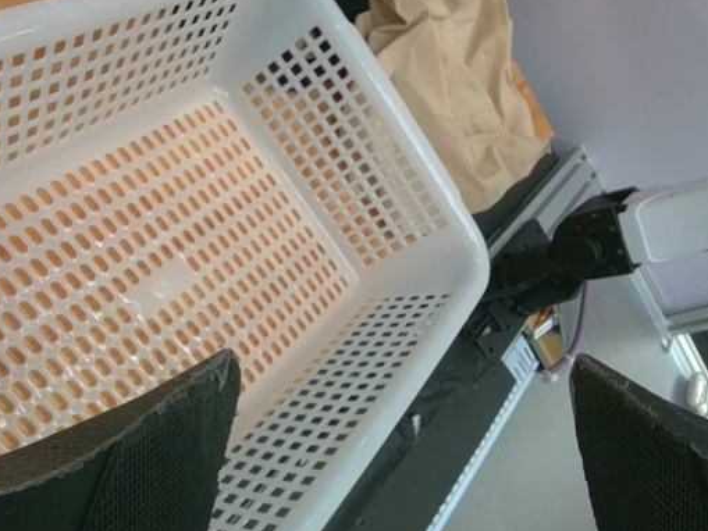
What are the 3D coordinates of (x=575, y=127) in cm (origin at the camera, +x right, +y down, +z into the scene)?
(30.7, -19.2, 81.3)

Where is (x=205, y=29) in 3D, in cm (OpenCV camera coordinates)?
(-9.1, -14.5, 38.3)

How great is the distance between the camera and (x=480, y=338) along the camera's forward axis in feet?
1.83

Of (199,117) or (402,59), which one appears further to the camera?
(402,59)

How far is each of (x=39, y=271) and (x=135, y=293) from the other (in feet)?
0.17

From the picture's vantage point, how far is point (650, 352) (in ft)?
2.61

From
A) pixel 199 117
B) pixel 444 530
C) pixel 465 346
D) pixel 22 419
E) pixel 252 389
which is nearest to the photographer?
pixel 22 419

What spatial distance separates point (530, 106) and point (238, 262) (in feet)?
1.68

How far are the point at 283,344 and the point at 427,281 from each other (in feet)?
0.38

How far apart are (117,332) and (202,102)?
0.18m

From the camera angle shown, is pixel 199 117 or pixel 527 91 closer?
pixel 199 117

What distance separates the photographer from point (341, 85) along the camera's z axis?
42.2cm

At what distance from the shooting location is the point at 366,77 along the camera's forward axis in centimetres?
41.4

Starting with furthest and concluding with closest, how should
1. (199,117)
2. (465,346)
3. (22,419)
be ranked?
(465,346) → (199,117) → (22,419)

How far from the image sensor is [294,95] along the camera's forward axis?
17.41 inches

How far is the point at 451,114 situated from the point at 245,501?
1.478 ft

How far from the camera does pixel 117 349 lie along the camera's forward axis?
357 millimetres

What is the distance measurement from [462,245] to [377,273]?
0.07m

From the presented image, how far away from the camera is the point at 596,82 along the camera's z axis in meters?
0.76

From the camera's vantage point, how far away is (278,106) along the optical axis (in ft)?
1.47

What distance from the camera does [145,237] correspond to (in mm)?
387

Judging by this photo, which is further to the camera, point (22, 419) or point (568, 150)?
point (568, 150)

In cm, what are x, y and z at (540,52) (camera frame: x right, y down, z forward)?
(24.8, -28.3, 78.4)
